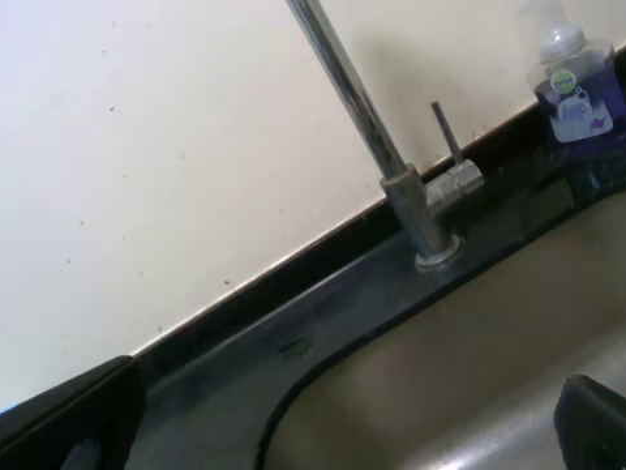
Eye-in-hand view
farther target (the surface at (94,261), the purple soap bottle located at (581,97)): The surface at (94,261)
straight-line distance the surface at (609,171) to the purple soap bottle located at (581,97): 82 millimeters
the faucet located at (385,145) camera range: 384 millimeters
